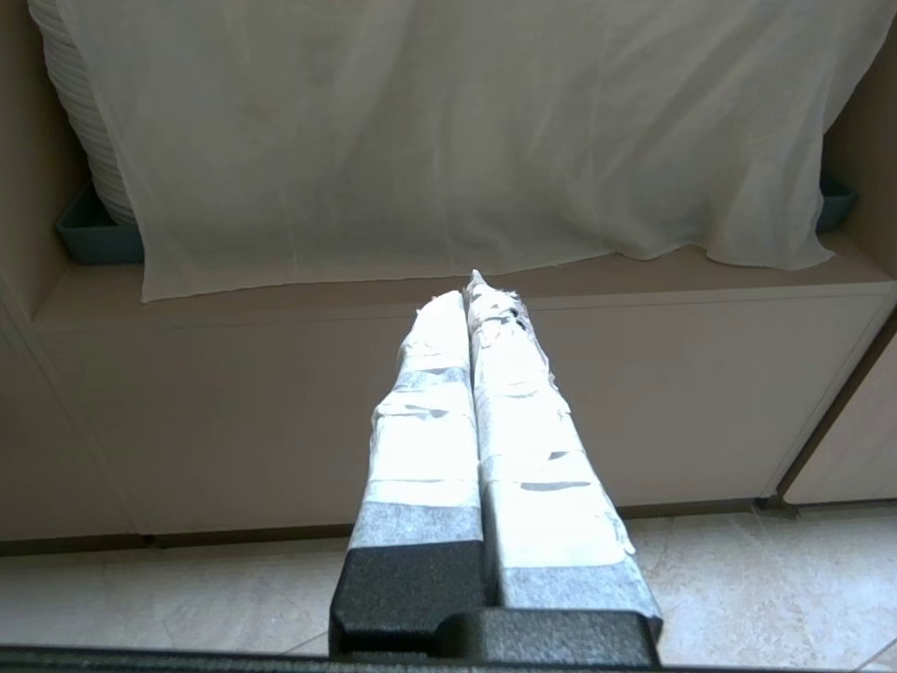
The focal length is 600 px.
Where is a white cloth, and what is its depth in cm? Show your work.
Pixel: (379, 138)
Opposite edges: (115, 150), (819, 150)
Size in the image = 819 - 115 = 704 px
Physical size ≈ 60.8 cm
Depth = focal length × physical size / size in the image = 600 × 60.8 / 704 = 51.8 cm
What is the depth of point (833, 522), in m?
0.77
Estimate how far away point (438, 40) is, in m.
0.47
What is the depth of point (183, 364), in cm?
56.3
